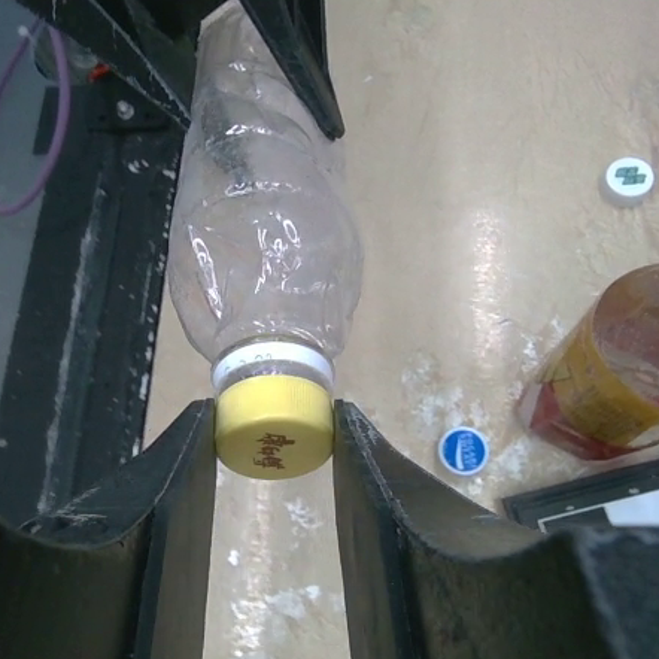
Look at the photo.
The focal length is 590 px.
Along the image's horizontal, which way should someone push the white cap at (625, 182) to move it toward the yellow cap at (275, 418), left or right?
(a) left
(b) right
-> a
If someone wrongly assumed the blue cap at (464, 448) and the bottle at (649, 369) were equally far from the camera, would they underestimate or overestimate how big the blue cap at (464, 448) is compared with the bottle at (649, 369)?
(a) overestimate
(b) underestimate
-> b
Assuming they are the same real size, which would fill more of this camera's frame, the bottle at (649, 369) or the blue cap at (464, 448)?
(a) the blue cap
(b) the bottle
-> b
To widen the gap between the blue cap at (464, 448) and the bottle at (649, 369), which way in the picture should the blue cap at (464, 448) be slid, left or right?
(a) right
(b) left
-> b
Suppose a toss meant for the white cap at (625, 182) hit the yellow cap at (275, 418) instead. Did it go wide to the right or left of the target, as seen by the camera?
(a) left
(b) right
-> a
